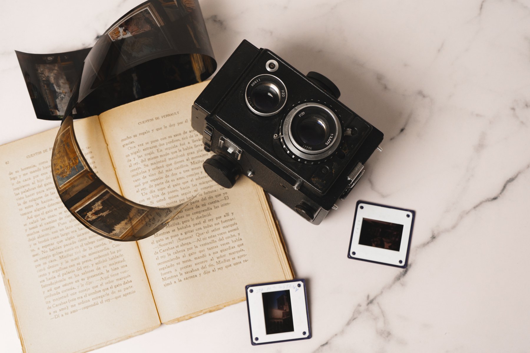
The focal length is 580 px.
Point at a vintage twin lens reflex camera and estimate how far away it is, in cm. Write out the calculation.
Pixel: (282, 132)
Opposite edges: (209, 84), (357, 180)
Size in pixels = sqrt((357 - 209)^2 + (180 - 84)^2) = 176 px
Real size: about 13.0 cm
Depth = focal length * real size / size in pixels = 580 * 13.0 / 176 = 42.8 cm
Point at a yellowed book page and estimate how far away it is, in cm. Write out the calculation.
Pixel: (205, 224)
Opposite edges: (135, 101), (237, 300)
Size in pixels = sqrt((237 - 135)^2 + (300 - 101)^2) = 224 px
Real size: about 18.6 cm
Depth = focal length * real size / size in pixels = 580 * 18.6 / 224 = 48.2 cm
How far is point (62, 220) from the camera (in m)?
0.484
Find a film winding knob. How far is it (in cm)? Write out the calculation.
Pixel: (221, 170)
Opposite edges: (206, 160), (235, 180)
Size in pixels = sqrt((235 - 206)^2 + (180 - 160)^2) = 35 px
Real size: about 2.8 cm
Depth = focal length * real size / size in pixels = 580 * 2.8 / 35 = 46.4 cm
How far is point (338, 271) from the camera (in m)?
0.487
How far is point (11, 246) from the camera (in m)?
0.481
